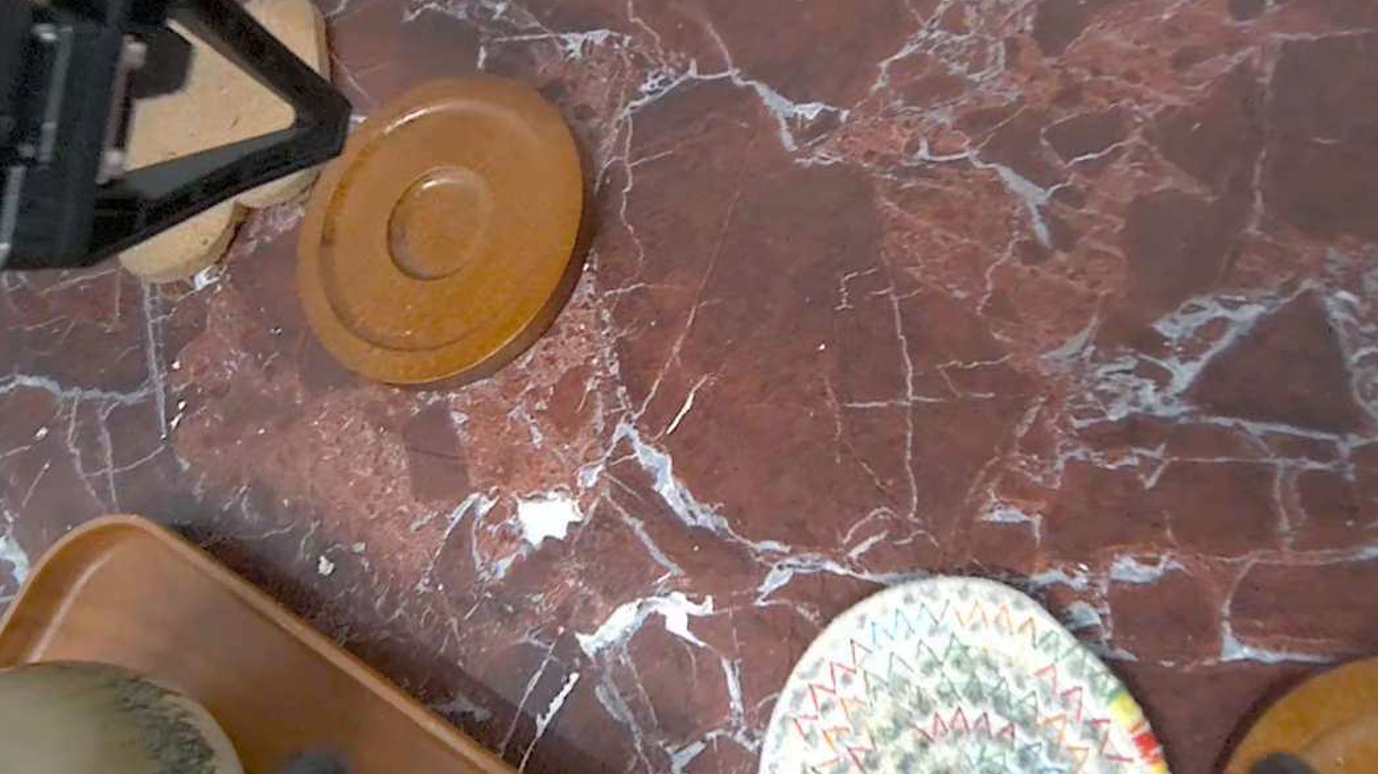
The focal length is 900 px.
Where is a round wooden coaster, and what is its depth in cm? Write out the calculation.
Pixel: (447, 206)
Edge pixels: (441, 81), (441, 385)
Apparent span = 385 - 81 = 304 px
Actual span ≈ 10.8 cm
Depth = focal length · actual span / apparent span = 900 · 10.8 / 304 = 32.0 cm
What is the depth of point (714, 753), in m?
0.25
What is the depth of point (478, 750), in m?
0.25
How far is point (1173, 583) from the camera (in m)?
0.24
